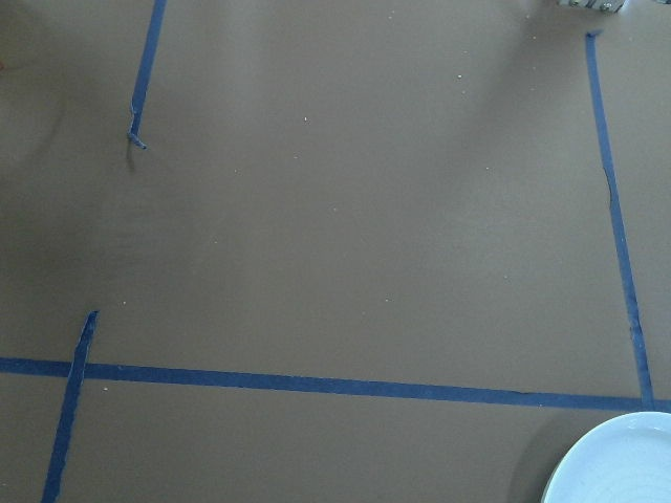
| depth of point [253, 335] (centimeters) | 34 |
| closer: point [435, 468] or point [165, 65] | point [435, 468] |
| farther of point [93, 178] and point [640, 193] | point [640, 193] |
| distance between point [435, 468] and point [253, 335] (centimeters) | 15 |
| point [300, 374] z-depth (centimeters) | 33 |
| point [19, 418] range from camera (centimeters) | 30 |
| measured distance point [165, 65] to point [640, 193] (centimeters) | 41 |
